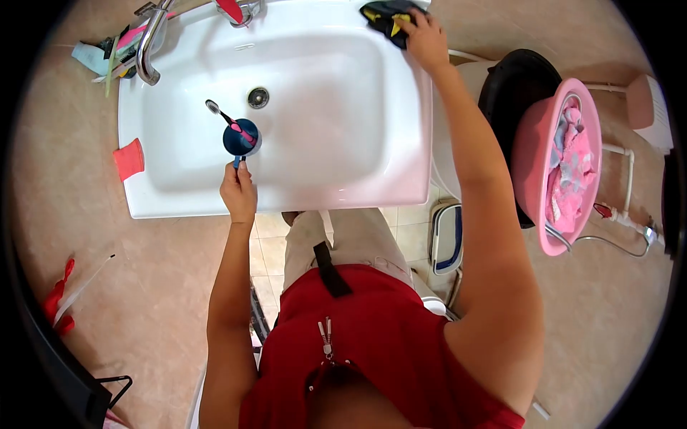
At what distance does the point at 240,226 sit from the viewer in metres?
0.385

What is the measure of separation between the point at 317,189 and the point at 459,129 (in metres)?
0.313

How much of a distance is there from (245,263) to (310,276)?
13.3cm

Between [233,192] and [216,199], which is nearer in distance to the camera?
[233,192]

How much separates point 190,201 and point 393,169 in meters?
0.505

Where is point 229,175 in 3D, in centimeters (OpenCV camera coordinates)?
(-21.8, -5.3, 37.6)

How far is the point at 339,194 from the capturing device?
47.8cm

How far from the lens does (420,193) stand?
18.33 inches

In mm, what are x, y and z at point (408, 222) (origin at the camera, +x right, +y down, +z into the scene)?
(428, 133, 1414)

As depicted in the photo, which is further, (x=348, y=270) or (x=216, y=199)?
(x=216, y=199)

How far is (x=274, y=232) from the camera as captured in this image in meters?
1.296

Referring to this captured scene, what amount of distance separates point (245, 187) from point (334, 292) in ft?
0.824

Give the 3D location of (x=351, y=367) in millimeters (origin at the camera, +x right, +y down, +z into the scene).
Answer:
(8, 174, 183)

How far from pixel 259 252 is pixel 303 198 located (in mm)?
1022

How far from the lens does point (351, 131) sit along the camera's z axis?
50.1 cm

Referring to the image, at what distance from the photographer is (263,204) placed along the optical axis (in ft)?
1.548

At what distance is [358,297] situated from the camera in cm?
32.7

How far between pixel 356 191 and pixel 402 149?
0.136m

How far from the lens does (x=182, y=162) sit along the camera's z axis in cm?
44.1

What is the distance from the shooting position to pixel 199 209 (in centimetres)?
46.9

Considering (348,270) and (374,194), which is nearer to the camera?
(348,270)
